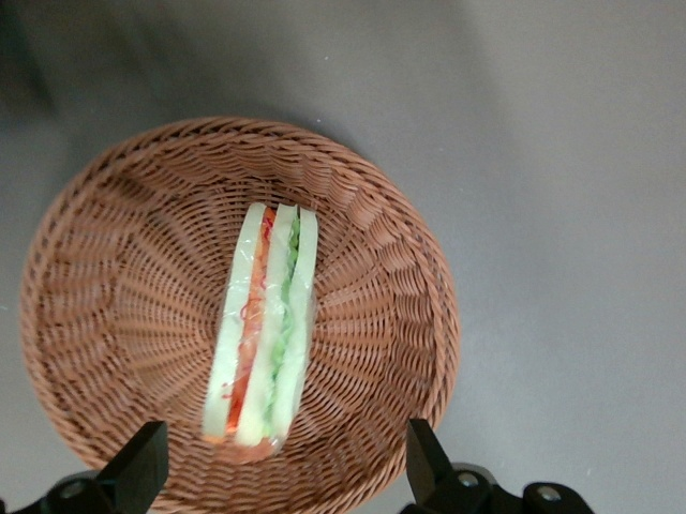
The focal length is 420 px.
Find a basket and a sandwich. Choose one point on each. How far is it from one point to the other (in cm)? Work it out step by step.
Basket: at (107, 269), depth ≈ 28.5 cm
Sandwich: at (264, 328), depth ≈ 22.7 cm
Gap in the image plane ≈ 12.4 cm
Depth gap = 28.5 - 22.7 = 5.8 cm
Distance = sqrt(gap in the image plane^2 + depth gap^2) = sqrt(12.4^2 + 5.8^2) = 13.7 cm
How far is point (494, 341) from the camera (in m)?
0.33
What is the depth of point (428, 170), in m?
0.31
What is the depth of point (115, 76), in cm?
29.4
